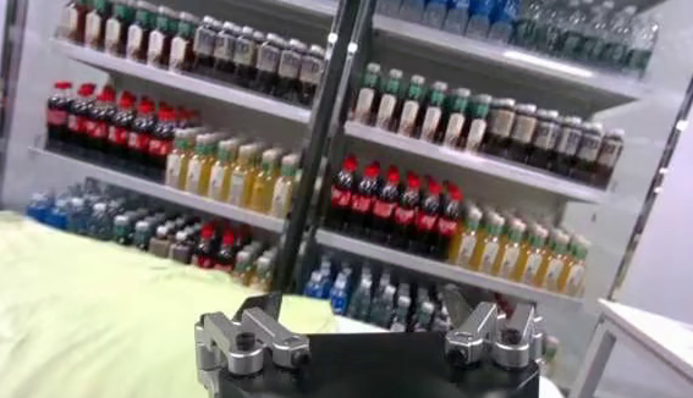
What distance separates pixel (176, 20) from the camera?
About 129.7 cm from the camera.
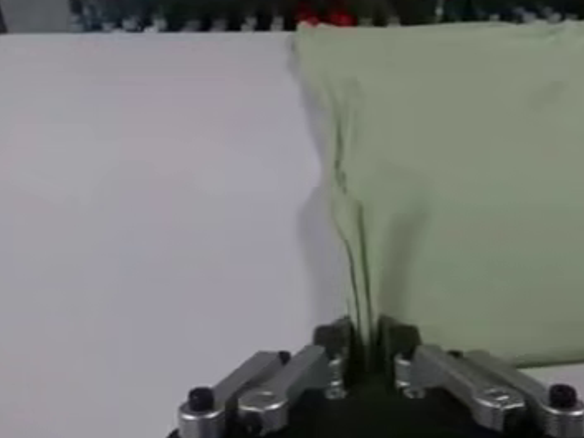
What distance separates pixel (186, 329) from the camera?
About 23.7 cm from the camera.
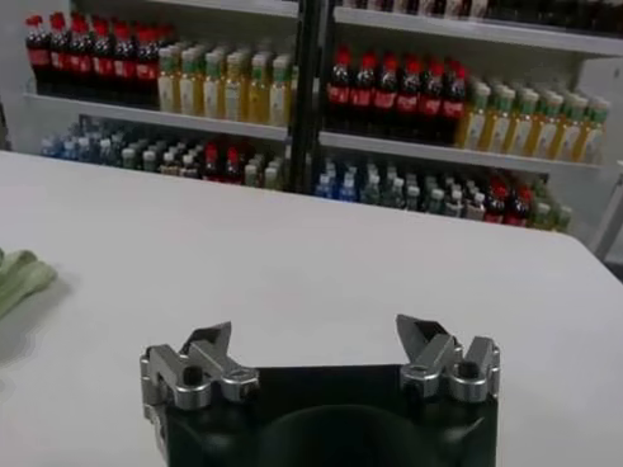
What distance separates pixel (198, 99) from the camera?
About 134.8 cm from the camera.
